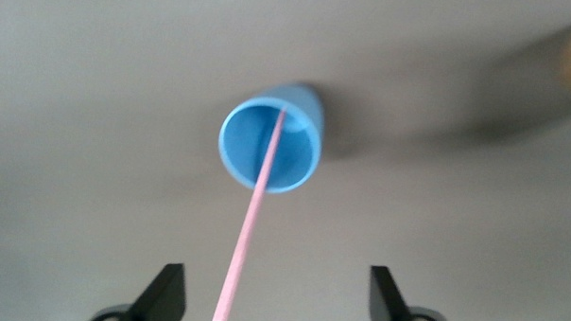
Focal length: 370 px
| gripper tip distance to the smooth plastic blue cup | 0.193 m |
| end effector aim correction toward the pink chopstick | left: 0.033 m / down: 0.029 m |
| the pink chopstick distance to camera | 0.222 m |
